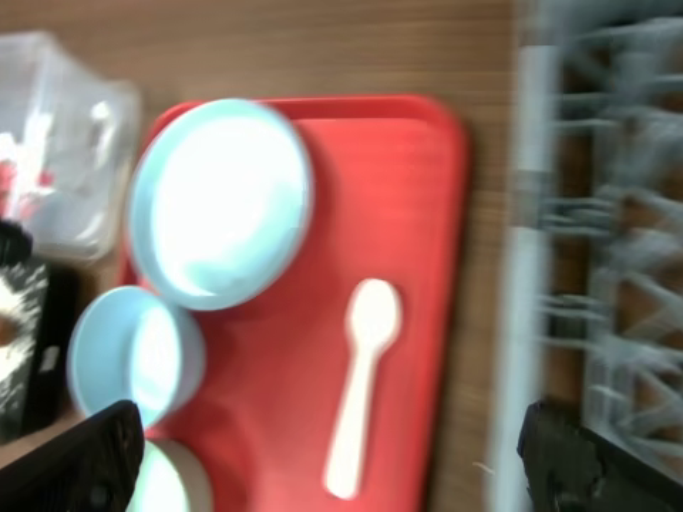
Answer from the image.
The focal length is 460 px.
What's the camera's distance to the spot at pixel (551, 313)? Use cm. 29.2
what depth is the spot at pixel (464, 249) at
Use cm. 32.8
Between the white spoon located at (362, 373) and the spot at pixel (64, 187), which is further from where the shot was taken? spot at pixel (64, 187)
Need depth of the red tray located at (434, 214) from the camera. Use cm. 33.9
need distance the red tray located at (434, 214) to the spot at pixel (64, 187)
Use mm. 322
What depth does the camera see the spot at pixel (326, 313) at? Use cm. 35.8
